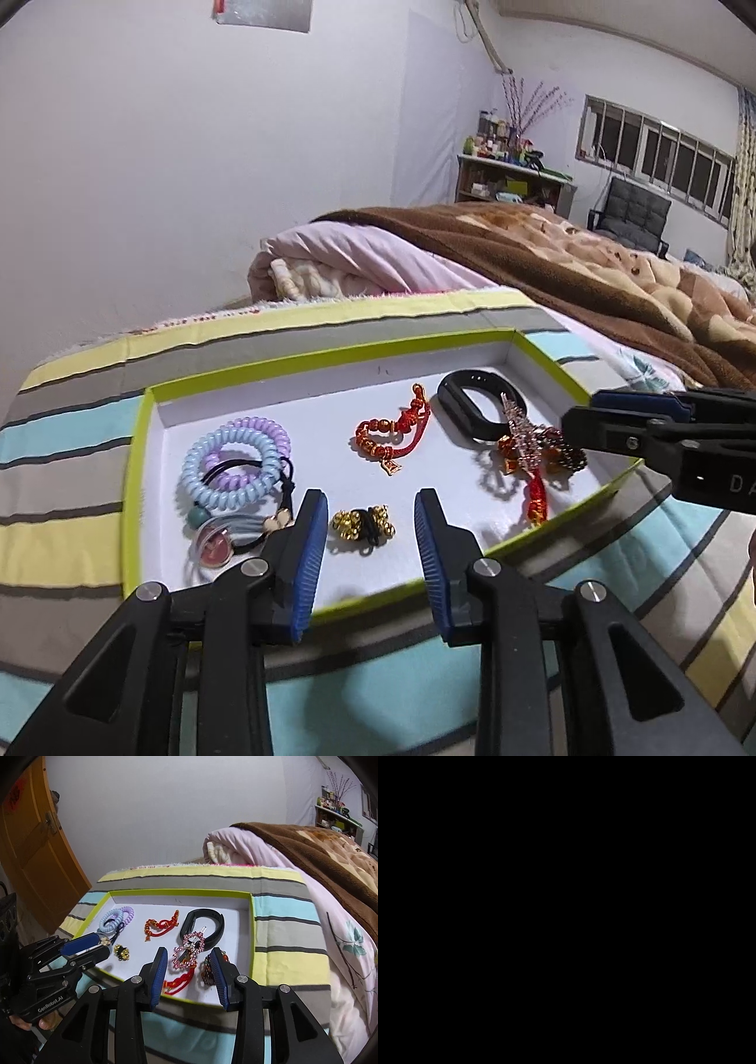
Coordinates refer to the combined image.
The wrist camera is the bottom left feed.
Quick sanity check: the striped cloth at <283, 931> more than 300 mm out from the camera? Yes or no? no
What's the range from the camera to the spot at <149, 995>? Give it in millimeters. 66 mm
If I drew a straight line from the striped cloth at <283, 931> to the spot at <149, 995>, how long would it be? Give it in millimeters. 185 mm
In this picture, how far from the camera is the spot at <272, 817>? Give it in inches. 42.3 in
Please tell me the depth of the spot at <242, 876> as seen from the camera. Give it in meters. 0.273 m
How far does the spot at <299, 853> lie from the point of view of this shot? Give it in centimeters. 34.8 cm
